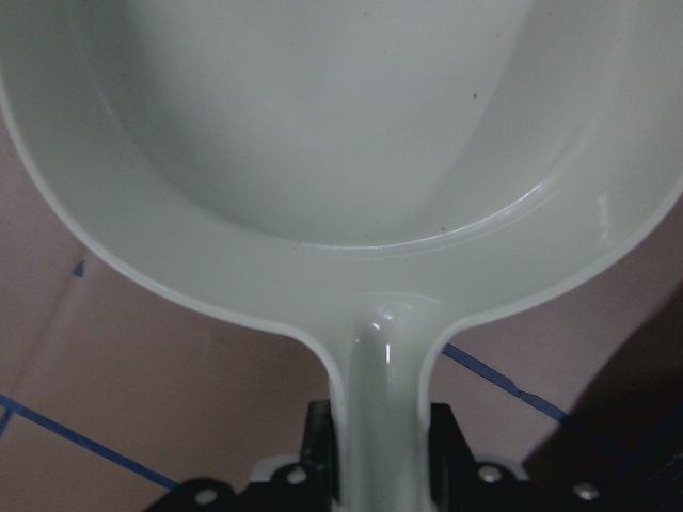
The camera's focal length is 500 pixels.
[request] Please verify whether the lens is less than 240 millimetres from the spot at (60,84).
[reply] Yep
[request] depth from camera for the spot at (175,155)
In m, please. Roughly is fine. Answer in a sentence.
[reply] The spot at (175,155) is at a depth of 0.21 metres.
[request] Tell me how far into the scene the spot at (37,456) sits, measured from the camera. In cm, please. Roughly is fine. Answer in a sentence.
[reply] The spot at (37,456) lies at roughly 43 centimetres from the camera.
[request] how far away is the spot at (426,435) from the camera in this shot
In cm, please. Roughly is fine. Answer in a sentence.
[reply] In camera coordinates, the spot at (426,435) has a depth of 14 centimetres.
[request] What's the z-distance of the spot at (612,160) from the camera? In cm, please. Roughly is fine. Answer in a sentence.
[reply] The depth of the spot at (612,160) is 17 centimetres.
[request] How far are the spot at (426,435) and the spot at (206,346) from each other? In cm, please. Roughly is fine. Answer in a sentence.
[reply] The distance from the spot at (426,435) to the spot at (206,346) is 29 centimetres.
